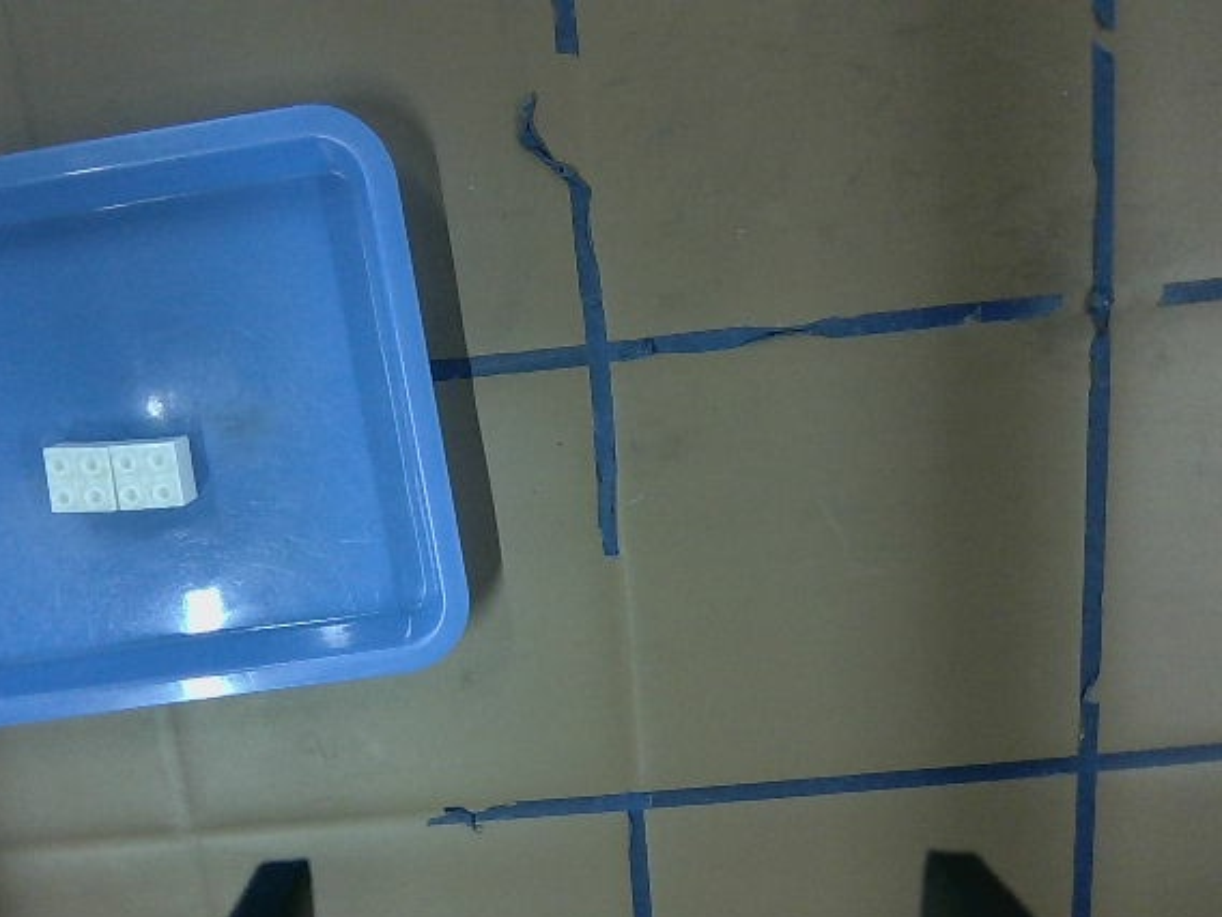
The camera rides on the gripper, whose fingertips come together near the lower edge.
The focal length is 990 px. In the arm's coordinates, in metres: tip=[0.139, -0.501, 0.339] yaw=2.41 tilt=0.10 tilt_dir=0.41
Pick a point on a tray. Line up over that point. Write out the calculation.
Tray: pixel (278, 283)
Going straight down, the gripper lands at: (591, 510)
Offset right in the picture ≈ -0.148 m
Offset up in the picture ≈ 0.113 m
Picture right, in the arm's axes = (cos(yaw), sin(yaw)) = (cos(2.41), sin(2.41)) = (-0.744, 0.668)
Picture up, in the arm's axes = (-sin(yaw), cos(yaw)) = (-0.668, -0.744)
Move = offset right × picture right + offset up × picture up = -0.148 × (-0.744, 0.668) + 0.113 × (-0.668, -0.744) = (0.035, -0.183) m
New position = tip + move = (0.139, -0.501) + (0.035, -0.183) = (0.174, -0.684) m
Length of the move = √(0.035² + (-0.183)²) = 0.186 m
Lined up before the move (within 0.02 m)? 0.186 ≥ 0.02, so no
